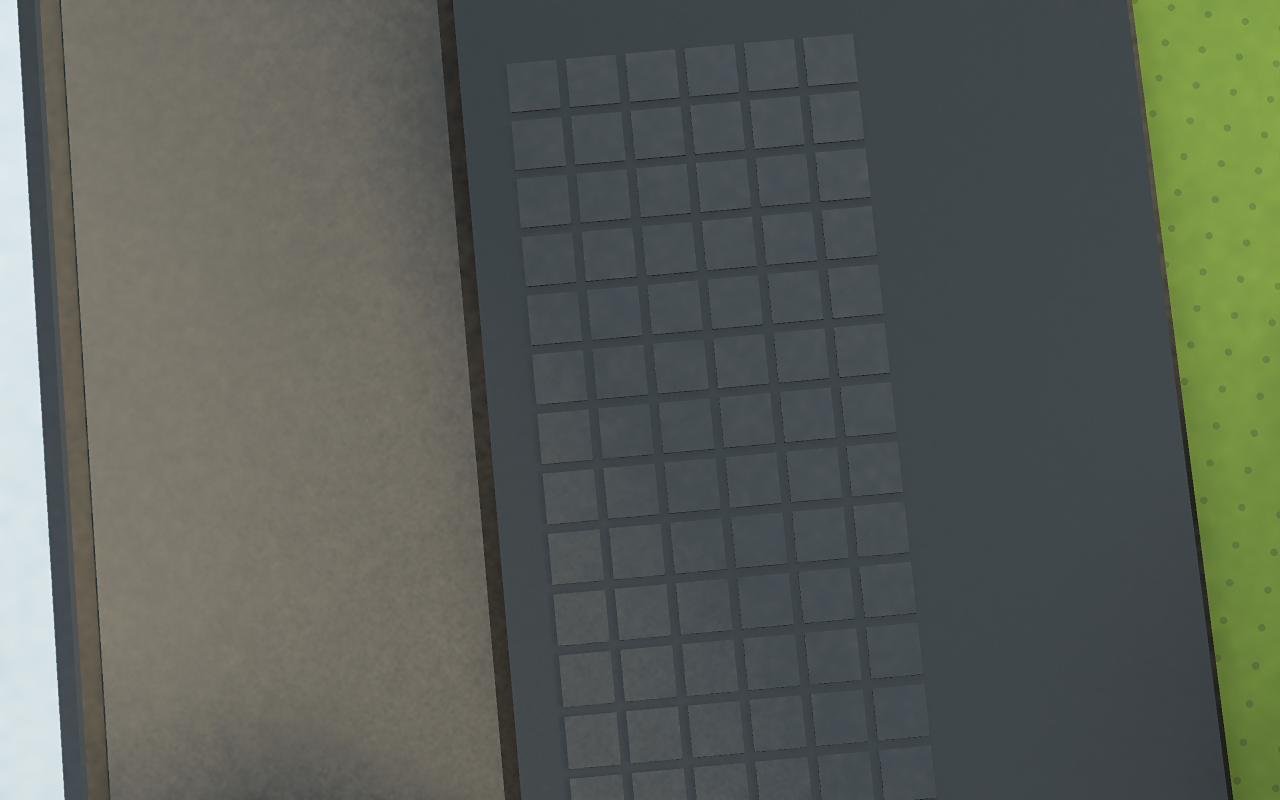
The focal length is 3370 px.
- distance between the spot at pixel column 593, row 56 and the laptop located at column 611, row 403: 11.3 cm
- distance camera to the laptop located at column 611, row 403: 105.3 cm
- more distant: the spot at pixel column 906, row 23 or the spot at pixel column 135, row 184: the spot at pixel column 906, row 23
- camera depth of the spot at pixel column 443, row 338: 103.7 cm
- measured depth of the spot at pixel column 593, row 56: 107.4 cm
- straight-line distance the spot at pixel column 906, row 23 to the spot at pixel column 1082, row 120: 6.4 cm
